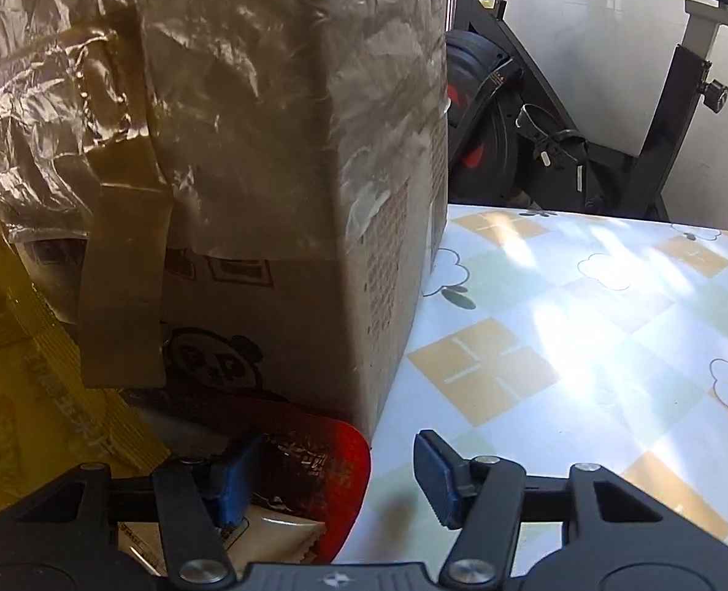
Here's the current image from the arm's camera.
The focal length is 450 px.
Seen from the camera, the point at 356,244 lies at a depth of 12cm.
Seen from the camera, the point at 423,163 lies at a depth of 19cm.
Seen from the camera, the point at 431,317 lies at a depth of 24cm.
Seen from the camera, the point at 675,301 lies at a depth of 24cm.
